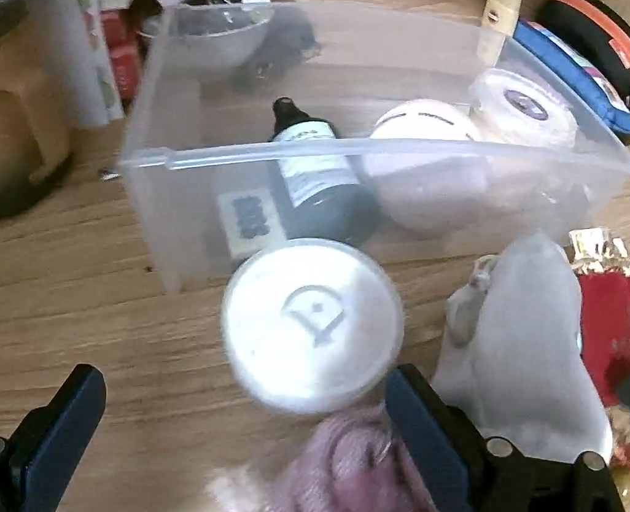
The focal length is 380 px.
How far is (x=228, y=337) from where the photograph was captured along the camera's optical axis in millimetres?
121

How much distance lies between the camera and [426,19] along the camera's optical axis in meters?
0.22

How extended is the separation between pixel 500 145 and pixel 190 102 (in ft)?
0.59

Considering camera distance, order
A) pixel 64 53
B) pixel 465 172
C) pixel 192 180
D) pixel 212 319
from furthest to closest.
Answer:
pixel 64 53, pixel 212 319, pixel 465 172, pixel 192 180

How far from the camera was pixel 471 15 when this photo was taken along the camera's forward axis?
353 mm

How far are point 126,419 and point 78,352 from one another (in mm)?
38

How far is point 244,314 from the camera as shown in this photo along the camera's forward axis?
0.12 metres

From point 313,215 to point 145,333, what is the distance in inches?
3.34

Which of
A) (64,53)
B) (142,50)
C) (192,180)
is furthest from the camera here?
(142,50)

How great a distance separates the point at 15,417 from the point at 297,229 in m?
0.14

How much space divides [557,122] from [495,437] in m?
0.18

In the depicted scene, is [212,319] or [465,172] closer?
[465,172]

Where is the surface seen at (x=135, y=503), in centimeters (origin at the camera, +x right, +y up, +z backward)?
(-6.1, -9.1, -10.4)

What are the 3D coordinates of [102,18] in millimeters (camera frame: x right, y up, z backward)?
(-124, 152, -174)

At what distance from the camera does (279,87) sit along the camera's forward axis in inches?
10.12

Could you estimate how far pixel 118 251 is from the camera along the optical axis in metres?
0.17

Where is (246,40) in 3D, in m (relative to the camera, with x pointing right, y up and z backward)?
(-0.040, 0.144, -0.219)

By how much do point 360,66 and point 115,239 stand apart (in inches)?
8.15

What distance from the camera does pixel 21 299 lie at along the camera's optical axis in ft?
0.47

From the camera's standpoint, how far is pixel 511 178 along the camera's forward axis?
0.14m

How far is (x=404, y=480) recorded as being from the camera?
10.3 centimetres

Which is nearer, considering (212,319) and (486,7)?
(212,319)
